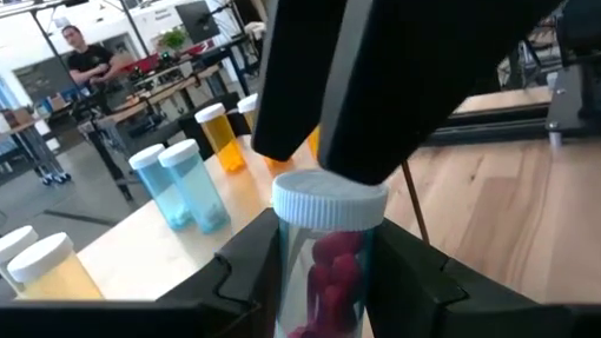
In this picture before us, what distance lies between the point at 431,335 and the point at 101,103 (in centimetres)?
385.1

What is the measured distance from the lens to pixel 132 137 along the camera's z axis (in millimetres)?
3444

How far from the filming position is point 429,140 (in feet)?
1.916

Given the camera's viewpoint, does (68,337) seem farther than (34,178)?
No

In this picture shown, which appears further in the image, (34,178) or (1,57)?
(34,178)

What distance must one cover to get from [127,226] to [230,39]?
4303 millimetres

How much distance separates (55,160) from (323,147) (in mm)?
5719

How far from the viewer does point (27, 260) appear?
165mm

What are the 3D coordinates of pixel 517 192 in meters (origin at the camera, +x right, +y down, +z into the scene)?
(0.235, 0.025, 0.417)

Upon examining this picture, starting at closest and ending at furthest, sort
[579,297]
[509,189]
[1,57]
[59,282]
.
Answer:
[59,282]
[579,297]
[509,189]
[1,57]

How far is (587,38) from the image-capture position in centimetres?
40.7

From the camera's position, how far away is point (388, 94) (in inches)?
2.37

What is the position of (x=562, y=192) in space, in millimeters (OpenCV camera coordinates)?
(266, 24, 392)

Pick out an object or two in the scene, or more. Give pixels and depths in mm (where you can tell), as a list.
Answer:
- white cap (329, 199): 81 mm
- clear medicine bottle (329, 287)

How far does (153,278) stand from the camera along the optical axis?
0.236 meters

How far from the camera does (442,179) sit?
496mm

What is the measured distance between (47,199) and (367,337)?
17.787 ft

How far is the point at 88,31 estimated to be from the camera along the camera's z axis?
439.1 centimetres
